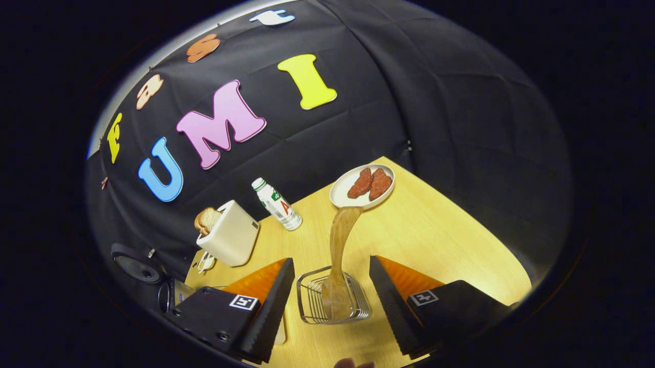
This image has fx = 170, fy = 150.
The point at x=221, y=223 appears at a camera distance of 421 millimeters.
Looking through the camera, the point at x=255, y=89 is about 500 millimeters away.
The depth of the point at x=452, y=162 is 585 millimeters.
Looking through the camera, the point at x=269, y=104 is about 543 millimeters away.
